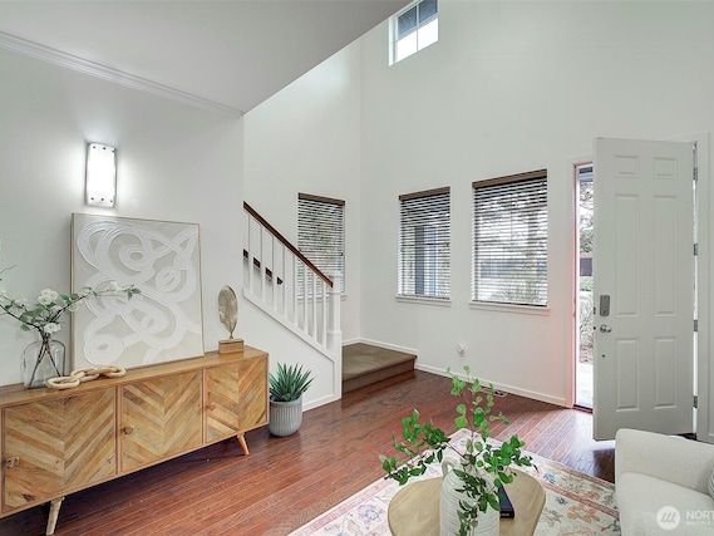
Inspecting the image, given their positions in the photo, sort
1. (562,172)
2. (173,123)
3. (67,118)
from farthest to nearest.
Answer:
(562,172)
(173,123)
(67,118)

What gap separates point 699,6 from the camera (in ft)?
8.67

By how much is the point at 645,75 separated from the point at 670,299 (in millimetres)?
1884

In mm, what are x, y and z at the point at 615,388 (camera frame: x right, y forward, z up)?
(1967, 2618, -914)

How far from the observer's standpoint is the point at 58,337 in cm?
224

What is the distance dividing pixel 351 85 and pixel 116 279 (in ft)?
14.1

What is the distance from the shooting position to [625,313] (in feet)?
8.58

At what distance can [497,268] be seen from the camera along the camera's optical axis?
154 inches

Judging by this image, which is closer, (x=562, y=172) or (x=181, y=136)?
(x=181, y=136)

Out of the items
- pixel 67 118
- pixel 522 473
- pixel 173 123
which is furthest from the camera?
pixel 173 123

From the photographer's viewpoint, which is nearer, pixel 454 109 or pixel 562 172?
pixel 562 172

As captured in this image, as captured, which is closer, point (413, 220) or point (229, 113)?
point (229, 113)

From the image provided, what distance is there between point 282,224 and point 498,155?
266 centimetres

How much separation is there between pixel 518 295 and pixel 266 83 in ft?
10.2

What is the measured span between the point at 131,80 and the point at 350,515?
306 centimetres

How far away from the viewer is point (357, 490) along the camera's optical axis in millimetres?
2199

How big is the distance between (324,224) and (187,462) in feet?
10.5

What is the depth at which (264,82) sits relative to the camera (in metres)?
2.52

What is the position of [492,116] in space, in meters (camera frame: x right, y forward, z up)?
(1.51, 3.87, 1.68)

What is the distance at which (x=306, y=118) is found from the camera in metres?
4.77

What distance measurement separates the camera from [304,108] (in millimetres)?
4746

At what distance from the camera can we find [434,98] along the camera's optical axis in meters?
4.41

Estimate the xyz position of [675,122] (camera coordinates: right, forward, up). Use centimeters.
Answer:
(258, 276, 117)
